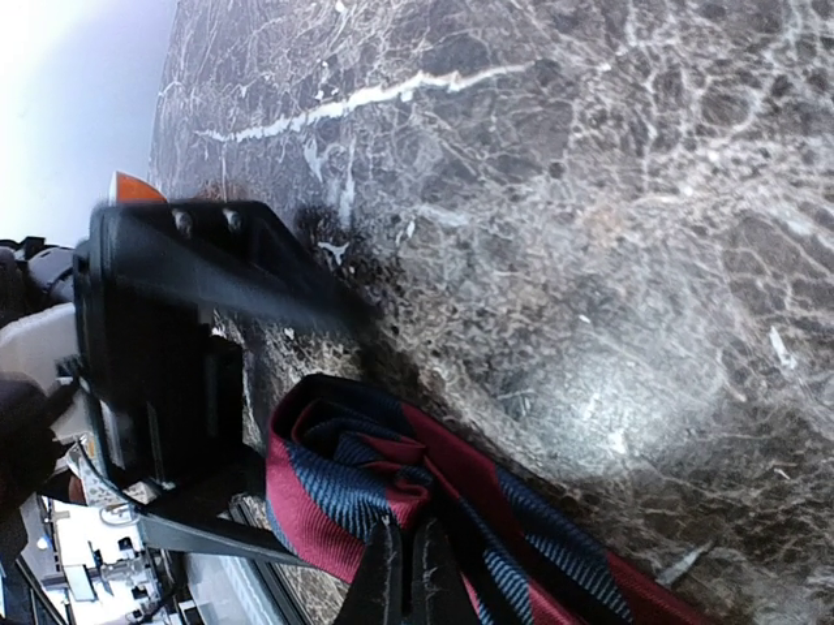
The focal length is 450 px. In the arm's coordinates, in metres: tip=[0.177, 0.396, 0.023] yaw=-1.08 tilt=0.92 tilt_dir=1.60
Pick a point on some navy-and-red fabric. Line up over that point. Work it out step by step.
Navy-and-red fabric: pixel (357, 458)
Spot straight below the gripper: (455, 516)
Offset right in the image ≈ -0.013 m
Offset up in the image ≈ 0.017 m
Image right, in the arm's axes = (cos(yaw), sin(yaw)) = (cos(-1.08), sin(-1.08)) = (0.471, -0.882)
Image up, in the arm's axes = (-sin(yaw), cos(yaw)) = (0.882, 0.471)
Move = offset right * image right + offset up * image up = -0.013 * (0.471, -0.882) + 0.017 * (0.882, 0.471) = (0.009, 0.019) m
New position = tip + move = (0.177, 0.396) + (0.009, 0.019) = (0.186, 0.415) m
Distance to move = sqrt(0.009^2 + 0.019^2) = 0.021 m
Lined up before moving (within 0.02 m)? 0.021 >= 0.02, so no
